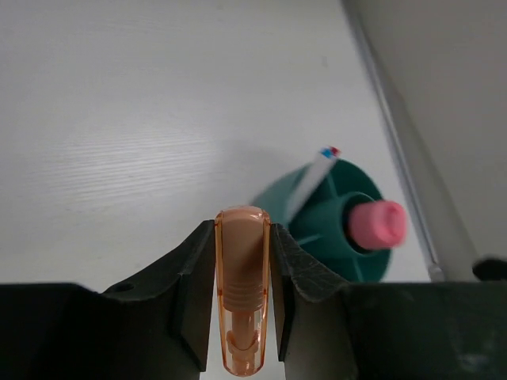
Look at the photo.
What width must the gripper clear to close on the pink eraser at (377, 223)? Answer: 4.9 centimeters
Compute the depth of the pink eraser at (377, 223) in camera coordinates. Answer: 26.3 centimeters
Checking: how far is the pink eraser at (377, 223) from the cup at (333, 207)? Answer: 4.8 centimeters
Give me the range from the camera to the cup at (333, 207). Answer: 29.9 centimeters
